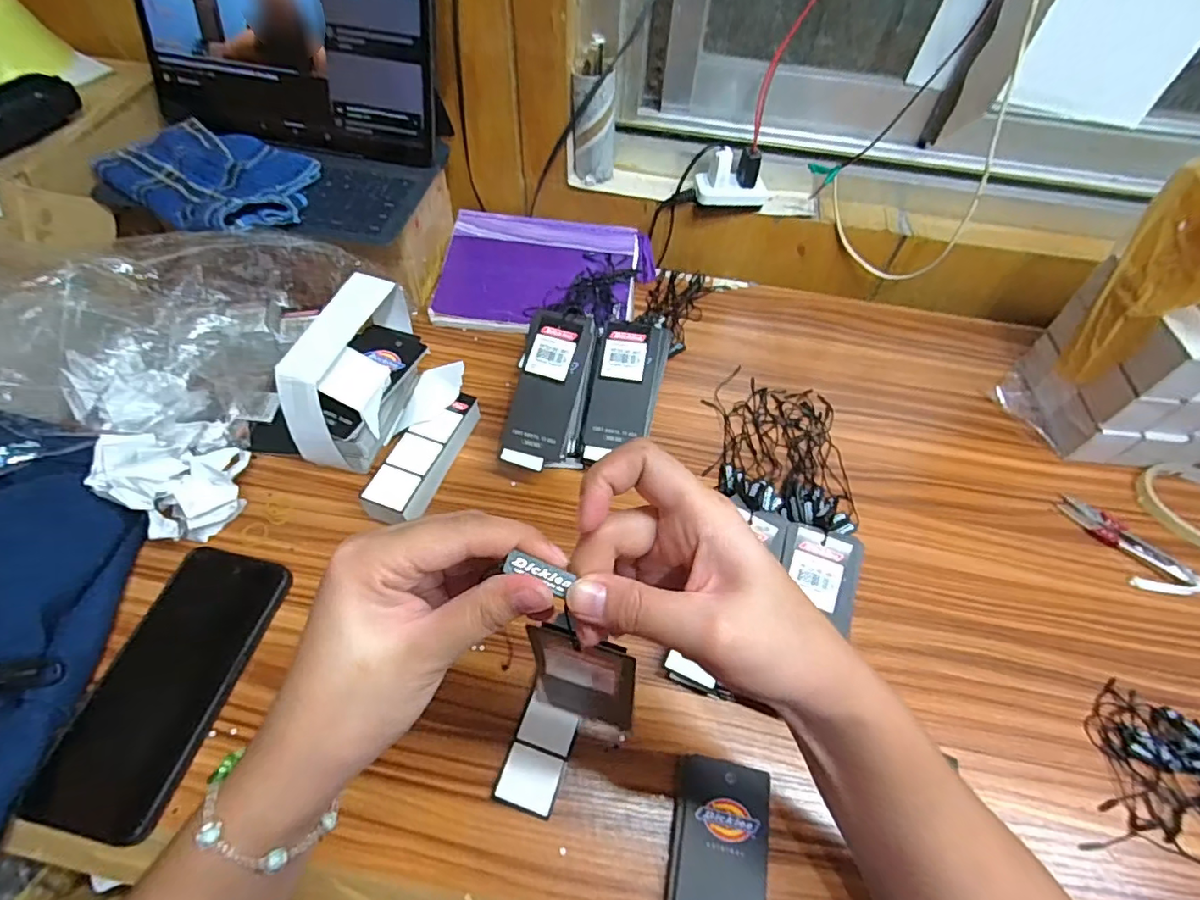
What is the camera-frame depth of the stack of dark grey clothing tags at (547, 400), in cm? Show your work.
Opposite edges: (562, 313), (533, 470)
Real size across the line of sight ≈ 13.2 cm
Size in the image = √((562 - 533)² + (470 - 313)²) = 160 px
Focal length ≈ 560 px
Depth = focal length × real size / size in the image = 560 × 13.2 / 160 = 46.2 cm
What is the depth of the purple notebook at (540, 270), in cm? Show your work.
Opposite edges: (444, 256), (652, 279)
Real size across the line of sight ≈ 22.3 cm
Size in the image = √((652 - 444)² + (279 - 256)²) = 209 px
Depth = focal length × real size / size in the image = 560 × 22.3 / 209 = 59.8 cm
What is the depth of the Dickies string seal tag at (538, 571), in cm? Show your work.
Opposite edges: (505, 558), (570, 588)
Real size across the line of sight ≈ 2.6 cm
Size in the image = √((570 - 505)² + (588 - 558)²) = 72 px
Depth = focal length × real size / size in the image = 560 × 2.6 / 72 = 20.2 cm
